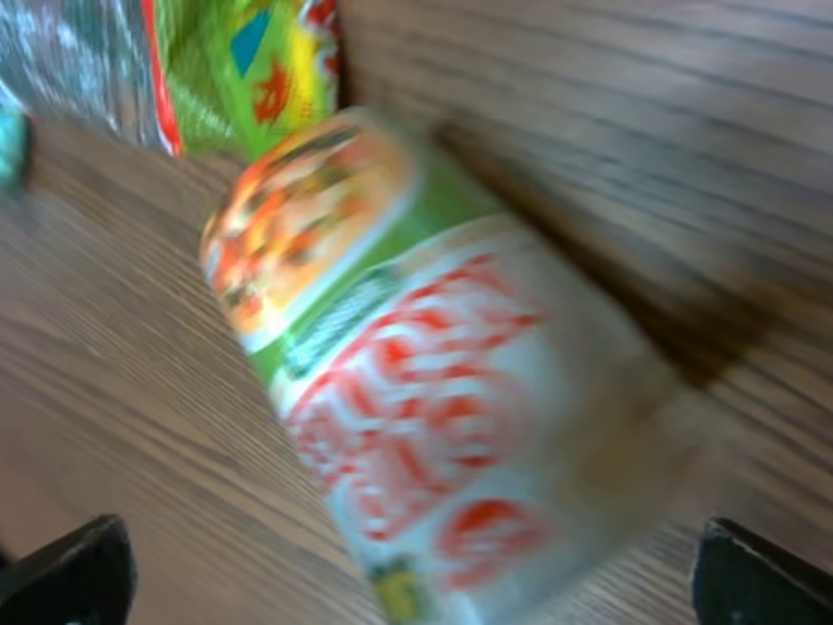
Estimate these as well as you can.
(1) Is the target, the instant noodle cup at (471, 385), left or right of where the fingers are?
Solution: right
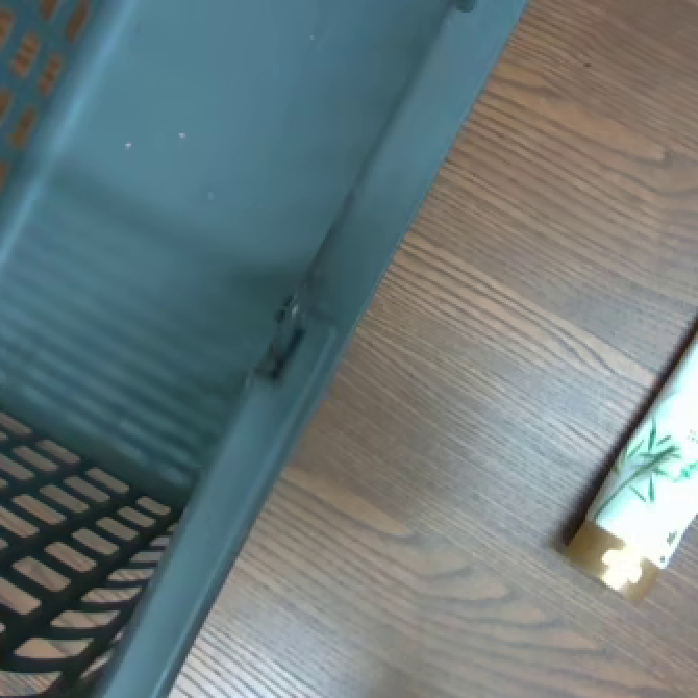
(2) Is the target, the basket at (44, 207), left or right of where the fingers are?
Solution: left
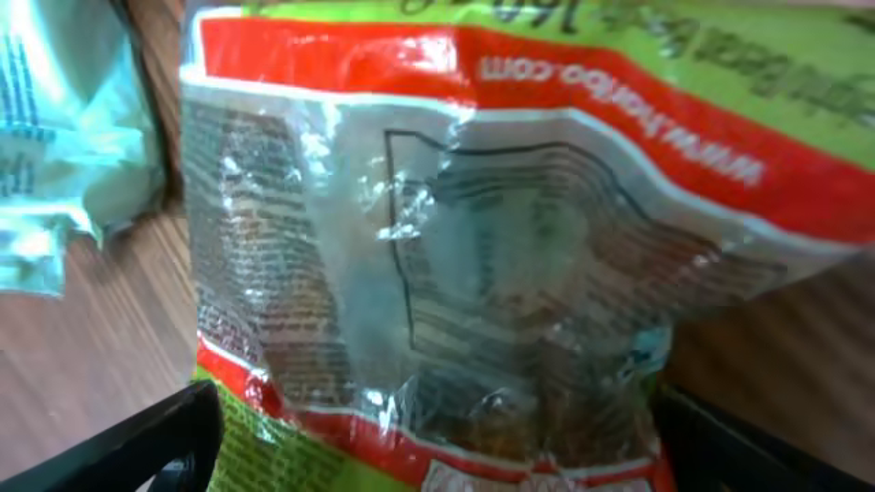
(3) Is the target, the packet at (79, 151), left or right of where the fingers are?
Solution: left
